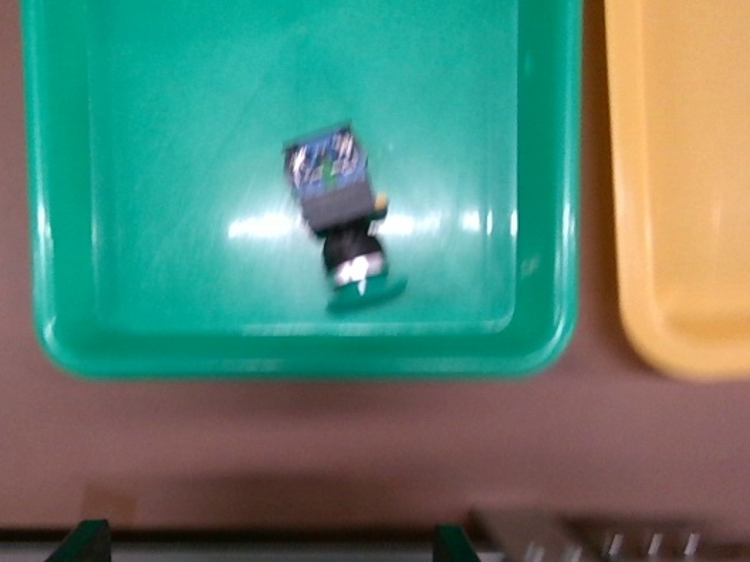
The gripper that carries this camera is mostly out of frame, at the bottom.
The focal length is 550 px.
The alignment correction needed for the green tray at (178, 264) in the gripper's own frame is 2 inches left and 3 inches up.
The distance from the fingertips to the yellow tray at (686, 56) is 11 inches.
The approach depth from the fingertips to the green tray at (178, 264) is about 5 inches.
